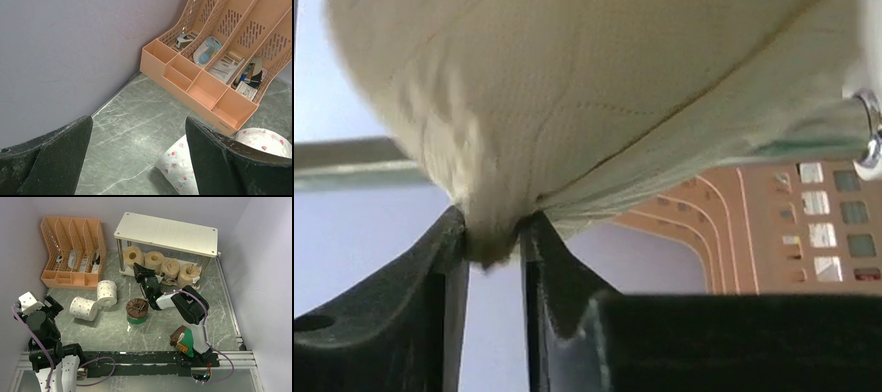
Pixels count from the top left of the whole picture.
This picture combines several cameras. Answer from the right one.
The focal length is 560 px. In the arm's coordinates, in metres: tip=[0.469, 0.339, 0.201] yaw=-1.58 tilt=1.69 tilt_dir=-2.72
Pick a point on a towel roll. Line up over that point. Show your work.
Towel roll: at (594, 30)
Spot straight below the gripper: (596, 213)
Offset right in the image ≈ -0.025 m
Offset up in the image ≈ -0.038 m, after correcting for the viewing angle (in raw pixels, the point is above the landing spot)
Image right, in the arm's axes = (cos(yaw), sin(yaw)) = (cos(-1.58), sin(-1.58)) = (-0.009, -1.000)
Image up, in the arm's axes = (-sin(yaw), cos(yaw)) = (1.000, -0.009)
Move = offset right · image right + offset up · image up = -0.025 · (-0.009, -1.000) + (-0.038) · (1.000, -0.009) = (-0.038, 0.025) m
New position = tip + move = (0.469, 0.339) + (-0.038, 0.025) = (0.431, 0.364) m
Distance to move = √((-0.038)² + 0.025²) = 0.045 m
Lined up already (within 0.02 m)? 0.045 ≥ 0.02, so no
